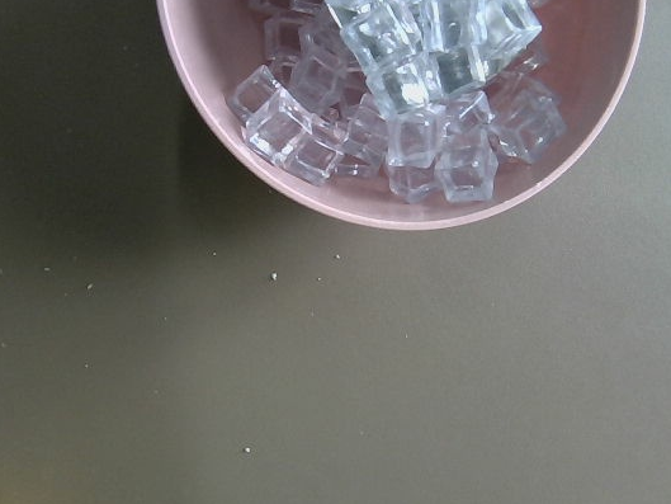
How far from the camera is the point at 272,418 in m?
0.341

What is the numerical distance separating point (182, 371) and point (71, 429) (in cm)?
6.7

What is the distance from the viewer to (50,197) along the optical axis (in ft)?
1.030

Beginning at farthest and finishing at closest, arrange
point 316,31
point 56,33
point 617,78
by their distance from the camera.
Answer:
point 56,33 → point 316,31 → point 617,78

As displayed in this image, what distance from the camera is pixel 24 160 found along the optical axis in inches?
12.23

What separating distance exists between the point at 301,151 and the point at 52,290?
0.162m

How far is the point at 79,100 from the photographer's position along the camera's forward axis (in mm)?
311

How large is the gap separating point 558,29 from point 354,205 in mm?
140

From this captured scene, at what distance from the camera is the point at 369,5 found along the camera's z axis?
240mm

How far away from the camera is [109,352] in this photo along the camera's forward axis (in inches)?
12.81

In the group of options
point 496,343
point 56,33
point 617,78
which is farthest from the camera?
point 496,343

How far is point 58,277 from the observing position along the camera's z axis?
318mm

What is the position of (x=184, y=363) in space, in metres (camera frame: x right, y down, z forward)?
(-0.085, 0.062, 0.332)

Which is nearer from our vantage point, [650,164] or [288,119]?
[288,119]

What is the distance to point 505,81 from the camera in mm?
280

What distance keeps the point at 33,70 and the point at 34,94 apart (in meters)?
0.013

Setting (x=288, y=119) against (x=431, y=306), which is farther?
(x=431, y=306)

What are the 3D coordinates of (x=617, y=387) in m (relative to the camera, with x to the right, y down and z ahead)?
(0.176, 0.085, 0.367)

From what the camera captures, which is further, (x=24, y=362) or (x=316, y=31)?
(x=24, y=362)

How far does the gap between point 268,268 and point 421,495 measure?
166 millimetres

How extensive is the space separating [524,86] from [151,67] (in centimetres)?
19.4

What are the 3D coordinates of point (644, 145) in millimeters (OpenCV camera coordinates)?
(190, -65, 356)

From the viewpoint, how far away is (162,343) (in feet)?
1.079
